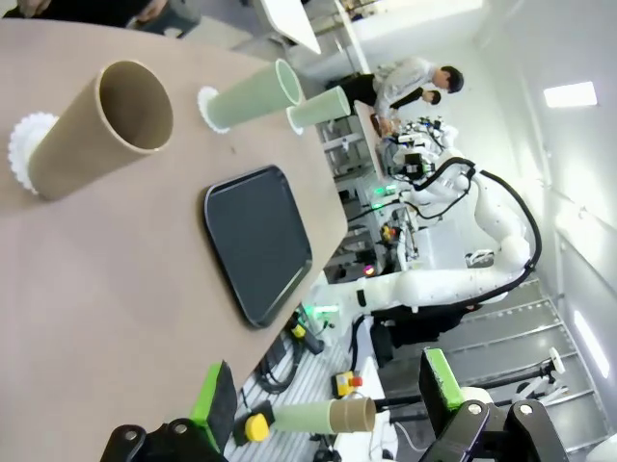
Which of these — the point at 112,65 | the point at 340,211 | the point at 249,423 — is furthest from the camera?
the point at 340,211

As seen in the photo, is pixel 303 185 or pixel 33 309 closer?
pixel 33 309

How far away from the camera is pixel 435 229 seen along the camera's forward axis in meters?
2.550

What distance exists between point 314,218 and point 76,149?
0.765m

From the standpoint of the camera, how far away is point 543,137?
3.282 meters

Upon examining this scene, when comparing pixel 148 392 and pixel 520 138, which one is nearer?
pixel 148 392

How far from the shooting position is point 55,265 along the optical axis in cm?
29.2

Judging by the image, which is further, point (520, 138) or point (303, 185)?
point (520, 138)

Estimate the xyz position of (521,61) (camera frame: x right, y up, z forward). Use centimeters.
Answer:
(242.7, 199.6, 311.6)

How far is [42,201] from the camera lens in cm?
28.9

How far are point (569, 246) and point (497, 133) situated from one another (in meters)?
1.783

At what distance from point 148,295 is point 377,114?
2.509 meters

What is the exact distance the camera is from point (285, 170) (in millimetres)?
869

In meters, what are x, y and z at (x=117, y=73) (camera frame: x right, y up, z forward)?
(-0.160, 0.136, 0.242)

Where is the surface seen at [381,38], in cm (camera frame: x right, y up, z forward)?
(81.5, 219.3, 341.8)

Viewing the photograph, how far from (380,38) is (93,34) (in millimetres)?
3752

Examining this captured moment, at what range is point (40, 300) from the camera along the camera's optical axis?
26.6cm

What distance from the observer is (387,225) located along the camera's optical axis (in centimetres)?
259.0

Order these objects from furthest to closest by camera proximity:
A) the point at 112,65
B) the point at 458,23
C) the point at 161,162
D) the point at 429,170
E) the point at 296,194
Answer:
the point at 458,23
the point at 429,170
the point at 296,194
the point at 161,162
the point at 112,65

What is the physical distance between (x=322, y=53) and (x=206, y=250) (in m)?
3.750

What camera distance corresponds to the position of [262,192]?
0.728 m

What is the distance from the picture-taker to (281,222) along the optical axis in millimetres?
777

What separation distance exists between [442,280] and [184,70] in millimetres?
853
